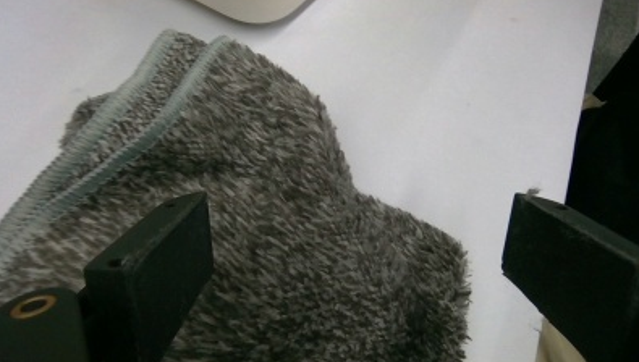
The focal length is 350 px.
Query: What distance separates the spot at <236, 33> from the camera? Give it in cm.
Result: That's 21.4 centimeters.
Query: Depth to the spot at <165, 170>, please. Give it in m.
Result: Around 0.117 meters.
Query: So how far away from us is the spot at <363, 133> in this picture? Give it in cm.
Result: 19.1 centimeters.
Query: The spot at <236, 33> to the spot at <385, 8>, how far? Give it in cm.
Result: 10.2 centimeters or so.
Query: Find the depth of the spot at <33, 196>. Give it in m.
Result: 0.106 meters, roughly.
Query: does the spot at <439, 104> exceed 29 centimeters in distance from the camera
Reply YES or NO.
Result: NO.
